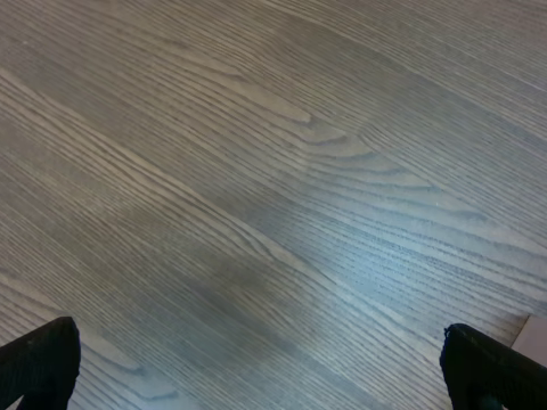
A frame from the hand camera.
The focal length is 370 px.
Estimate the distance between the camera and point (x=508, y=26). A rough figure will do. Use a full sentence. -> From the look of it, point (x=508, y=26) is 368 millimeters from the camera.
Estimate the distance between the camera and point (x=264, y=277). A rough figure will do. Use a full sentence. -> From the look of it, point (x=264, y=277) is 341 millimeters from the camera.
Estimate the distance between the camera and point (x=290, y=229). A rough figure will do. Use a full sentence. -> From the look of it, point (x=290, y=229) is 347 millimeters from the camera.
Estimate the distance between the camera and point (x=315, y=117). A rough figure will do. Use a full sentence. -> From the look of it, point (x=315, y=117) is 361 millimeters from the camera.
